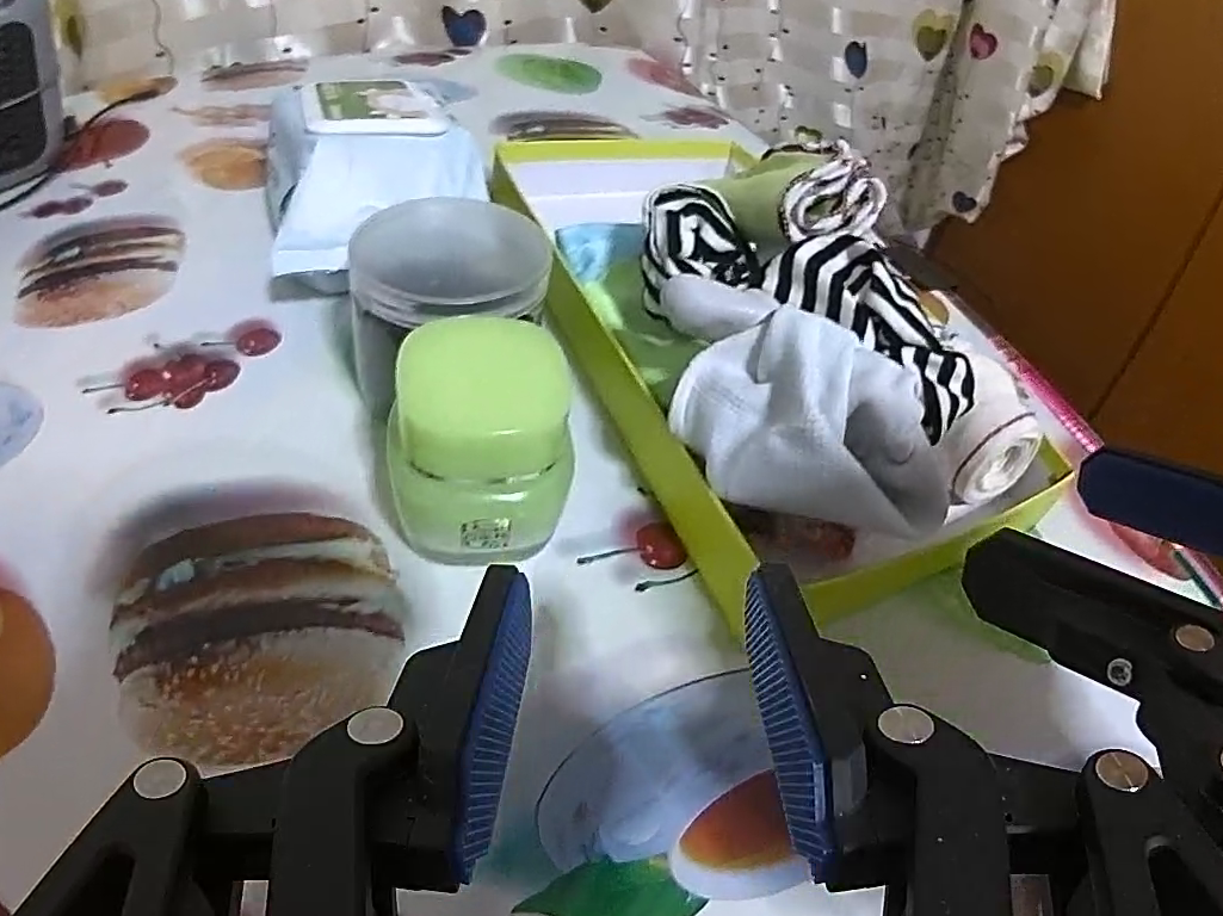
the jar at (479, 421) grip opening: 2.0 inches.
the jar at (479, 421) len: 2.8 inches.
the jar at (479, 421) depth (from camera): 7.2 inches.
